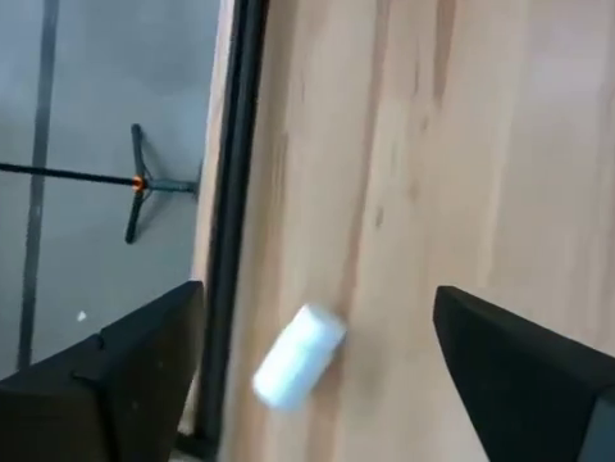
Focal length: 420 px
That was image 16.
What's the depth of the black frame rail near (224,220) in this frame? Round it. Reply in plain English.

Its depth is about 13 inches.

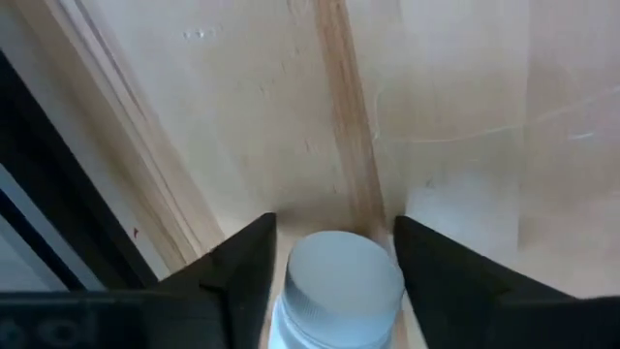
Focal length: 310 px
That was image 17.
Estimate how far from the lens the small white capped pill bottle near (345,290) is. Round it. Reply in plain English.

Its depth is about 3 inches.

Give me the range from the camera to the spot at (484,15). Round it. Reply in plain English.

I'd estimate 3 inches.

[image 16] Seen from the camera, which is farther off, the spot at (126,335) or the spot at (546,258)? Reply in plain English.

The spot at (546,258), it's more distant.

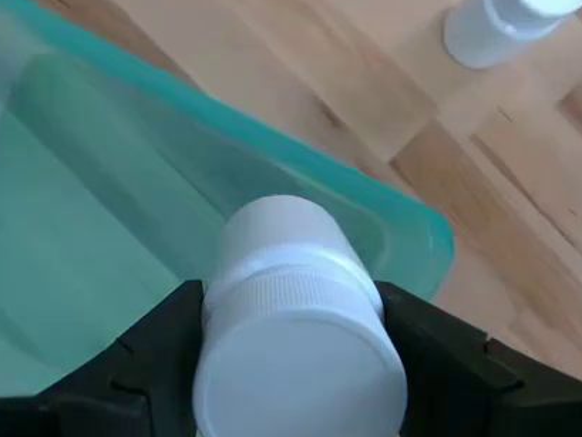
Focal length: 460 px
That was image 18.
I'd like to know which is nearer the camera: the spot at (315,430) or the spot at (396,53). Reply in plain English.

The spot at (315,430).

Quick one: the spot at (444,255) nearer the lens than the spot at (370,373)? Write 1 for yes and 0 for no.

0

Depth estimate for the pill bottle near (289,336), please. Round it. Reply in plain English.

It's about 3 inches away.

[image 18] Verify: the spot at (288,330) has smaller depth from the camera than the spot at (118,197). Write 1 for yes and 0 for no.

1

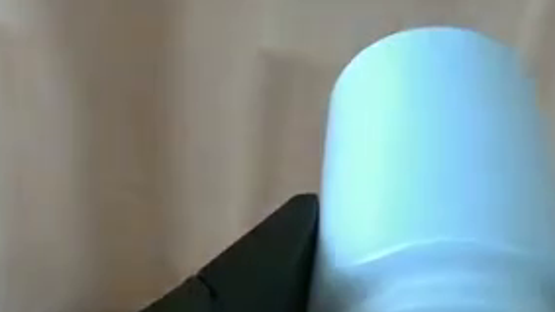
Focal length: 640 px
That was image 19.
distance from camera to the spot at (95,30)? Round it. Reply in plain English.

Roughly 9 inches.

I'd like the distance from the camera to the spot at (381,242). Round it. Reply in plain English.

3 inches.

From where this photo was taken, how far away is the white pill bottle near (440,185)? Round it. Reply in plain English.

Maybe 3 inches.

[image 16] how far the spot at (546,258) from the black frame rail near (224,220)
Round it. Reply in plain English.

~9 inches

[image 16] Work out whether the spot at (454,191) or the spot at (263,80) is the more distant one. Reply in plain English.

The spot at (263,80) is further away.

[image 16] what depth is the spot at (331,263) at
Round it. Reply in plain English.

Maybe 13 inches.

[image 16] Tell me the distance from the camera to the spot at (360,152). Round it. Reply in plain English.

Approximately 12 inches.

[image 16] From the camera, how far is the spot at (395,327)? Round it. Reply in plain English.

Somewhere near 12 inches.

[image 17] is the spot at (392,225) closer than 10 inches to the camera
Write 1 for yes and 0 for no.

1

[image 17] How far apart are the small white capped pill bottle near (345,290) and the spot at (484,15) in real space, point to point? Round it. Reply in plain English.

Roughly 3 inches.

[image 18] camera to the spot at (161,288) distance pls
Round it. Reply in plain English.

It's 10 inches away.

